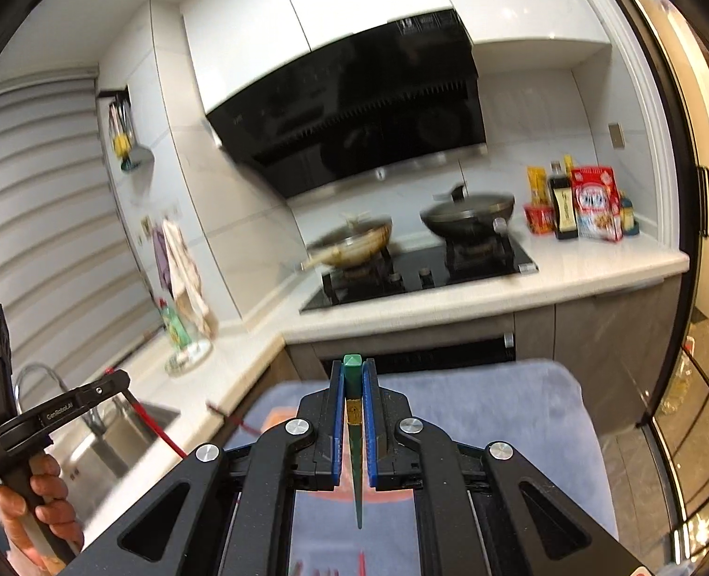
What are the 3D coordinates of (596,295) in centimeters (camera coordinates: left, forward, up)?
(-63.5, 56.4, -1.2)

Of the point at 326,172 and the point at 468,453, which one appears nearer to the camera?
the point at 468,453

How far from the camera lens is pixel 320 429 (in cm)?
7.9

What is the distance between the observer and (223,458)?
62mm

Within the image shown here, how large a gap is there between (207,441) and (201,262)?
0.581 meters

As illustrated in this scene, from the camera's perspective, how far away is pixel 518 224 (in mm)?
1079

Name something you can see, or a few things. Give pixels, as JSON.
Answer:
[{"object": "green chopstick", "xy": [355, 447]}]

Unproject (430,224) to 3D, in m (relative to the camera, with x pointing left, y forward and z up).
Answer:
(-0.239, 0.878, 0.200)

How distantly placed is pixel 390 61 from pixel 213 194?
0.713m

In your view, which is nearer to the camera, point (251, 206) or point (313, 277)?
point (251, 206)

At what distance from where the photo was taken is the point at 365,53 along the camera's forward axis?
2.102 ft

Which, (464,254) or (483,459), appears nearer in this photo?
(483,459)

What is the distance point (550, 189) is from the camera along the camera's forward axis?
760 mm

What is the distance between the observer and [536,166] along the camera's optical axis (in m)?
0.957

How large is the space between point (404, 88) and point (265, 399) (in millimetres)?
964

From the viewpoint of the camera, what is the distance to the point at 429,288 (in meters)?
0.814

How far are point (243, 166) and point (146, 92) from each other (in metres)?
0.533

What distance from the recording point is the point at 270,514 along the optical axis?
0.045 meters
